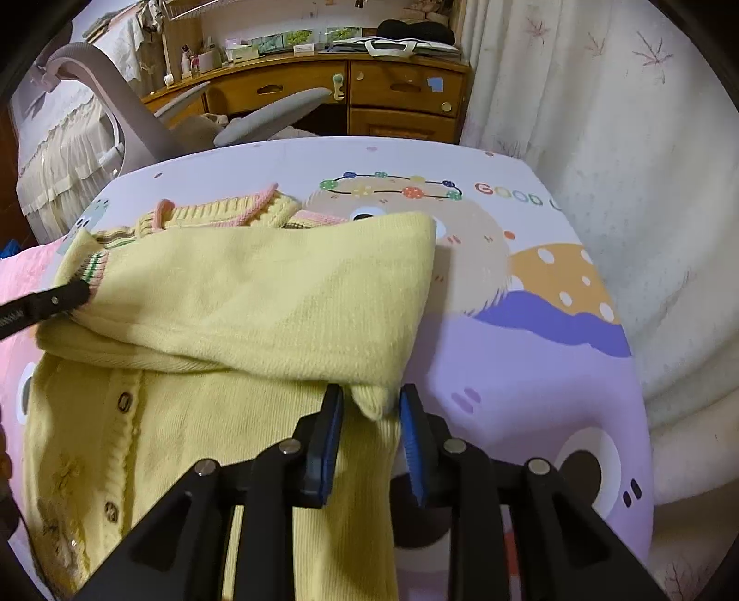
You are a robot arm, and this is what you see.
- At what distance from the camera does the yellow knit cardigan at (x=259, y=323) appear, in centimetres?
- 12.7 centimetres
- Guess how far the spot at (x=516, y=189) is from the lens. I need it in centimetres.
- 25.9 centimetres
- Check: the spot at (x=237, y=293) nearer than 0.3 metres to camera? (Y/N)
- Y
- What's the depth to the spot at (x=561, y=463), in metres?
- 0.118 metres
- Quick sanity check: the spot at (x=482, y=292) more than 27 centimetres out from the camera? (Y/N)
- N
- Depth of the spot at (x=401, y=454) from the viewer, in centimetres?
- 12.4 centimetres
